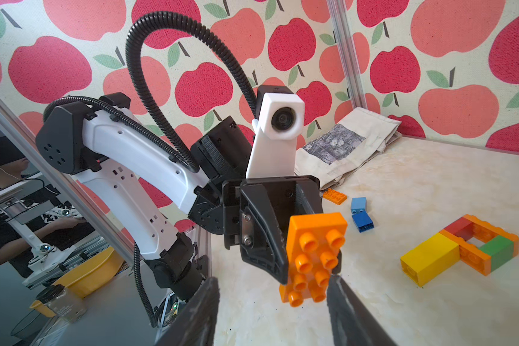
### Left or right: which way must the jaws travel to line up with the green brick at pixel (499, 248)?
Right.

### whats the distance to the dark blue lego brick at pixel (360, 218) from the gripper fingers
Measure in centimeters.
40.1 cm.

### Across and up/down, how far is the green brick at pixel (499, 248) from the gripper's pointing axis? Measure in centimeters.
Right 31.4 cm, down 12.4 cm.

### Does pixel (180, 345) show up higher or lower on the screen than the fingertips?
Lower.

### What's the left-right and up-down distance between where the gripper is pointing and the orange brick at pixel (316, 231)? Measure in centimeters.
Right 2.7 cm, up 0.3 cm.

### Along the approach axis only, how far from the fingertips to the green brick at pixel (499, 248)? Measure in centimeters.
14.7 cm.

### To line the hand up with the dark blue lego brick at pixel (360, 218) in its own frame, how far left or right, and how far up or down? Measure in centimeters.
Right 19.4 cm, down 19.1 cm.

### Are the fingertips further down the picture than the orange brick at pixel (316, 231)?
Yes.

